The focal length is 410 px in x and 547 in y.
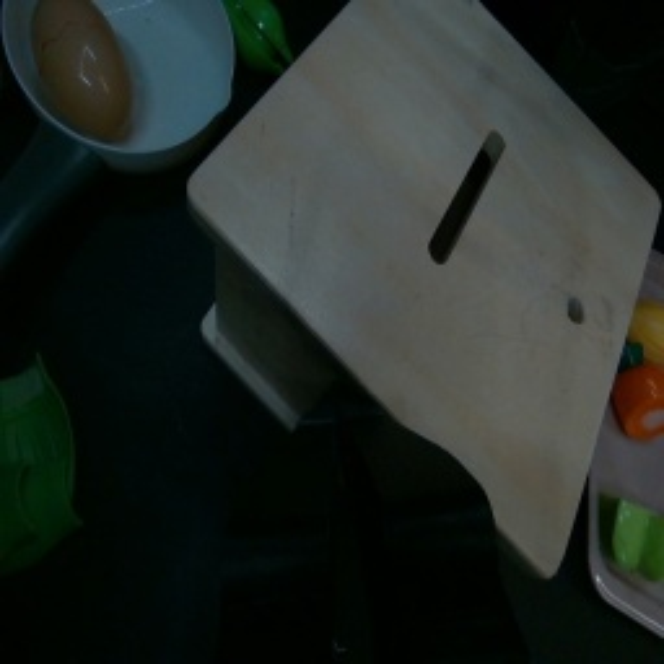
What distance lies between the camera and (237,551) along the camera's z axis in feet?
0.231

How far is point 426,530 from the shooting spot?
72 millimetres

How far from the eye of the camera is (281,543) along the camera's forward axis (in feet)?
0.233

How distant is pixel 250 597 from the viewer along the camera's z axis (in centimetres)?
7.0

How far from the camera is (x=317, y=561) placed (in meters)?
0.070

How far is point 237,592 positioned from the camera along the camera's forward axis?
70 mm
